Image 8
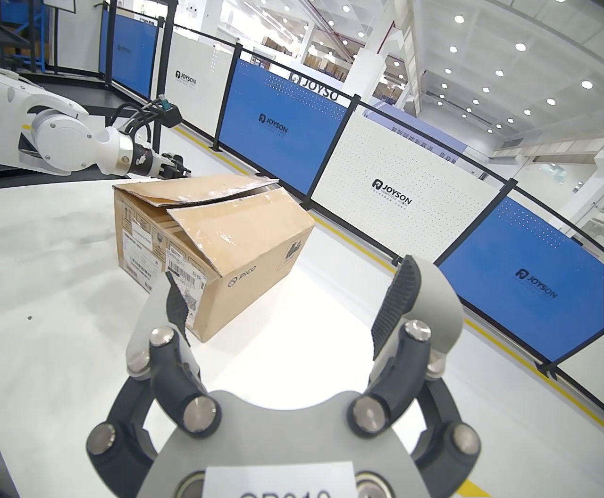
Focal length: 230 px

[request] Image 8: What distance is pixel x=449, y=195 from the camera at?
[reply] 6.6 ft
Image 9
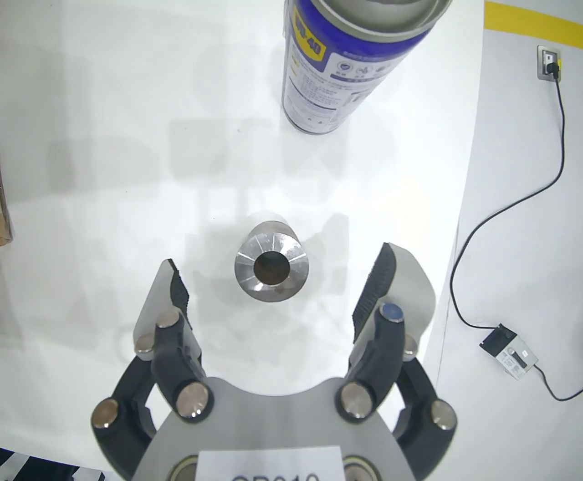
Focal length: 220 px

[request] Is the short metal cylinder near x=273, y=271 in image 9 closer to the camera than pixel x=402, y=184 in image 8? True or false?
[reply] true
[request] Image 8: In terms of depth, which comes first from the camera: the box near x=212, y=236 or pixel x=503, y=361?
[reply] the box near x=212, y=236
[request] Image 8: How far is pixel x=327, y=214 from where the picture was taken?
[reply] 8.7 ft
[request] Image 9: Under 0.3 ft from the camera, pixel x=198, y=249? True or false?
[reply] false
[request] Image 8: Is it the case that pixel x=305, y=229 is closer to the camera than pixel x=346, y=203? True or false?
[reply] true
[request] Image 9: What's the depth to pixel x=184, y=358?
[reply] 0.2 ft
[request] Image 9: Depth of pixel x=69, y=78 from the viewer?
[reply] 0.4 ft
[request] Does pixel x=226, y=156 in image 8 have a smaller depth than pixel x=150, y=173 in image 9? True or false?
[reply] false
